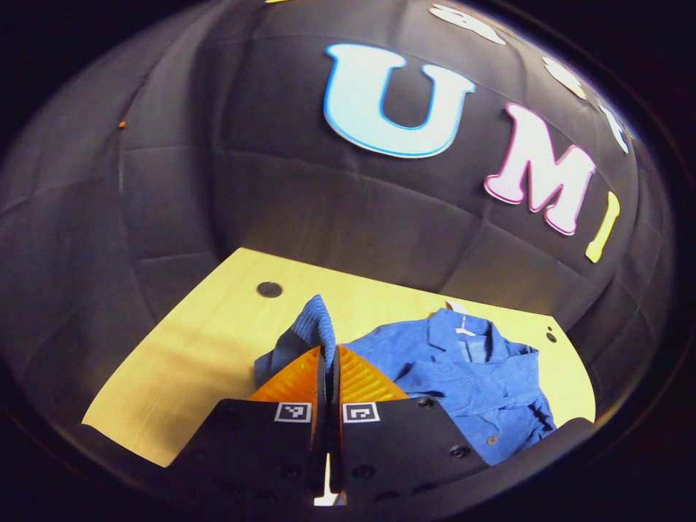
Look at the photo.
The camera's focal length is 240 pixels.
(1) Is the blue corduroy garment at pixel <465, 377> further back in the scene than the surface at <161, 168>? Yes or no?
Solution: no
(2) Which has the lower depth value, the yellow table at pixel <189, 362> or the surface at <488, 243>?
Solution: the yellow table at pixel <189, 362>
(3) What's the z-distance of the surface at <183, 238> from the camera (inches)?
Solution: 21.0 inches
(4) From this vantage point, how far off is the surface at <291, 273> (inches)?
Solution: 20.7 inches
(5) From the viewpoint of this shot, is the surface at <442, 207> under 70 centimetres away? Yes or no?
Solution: yes
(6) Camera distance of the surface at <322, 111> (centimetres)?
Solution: 38.3 centimetres
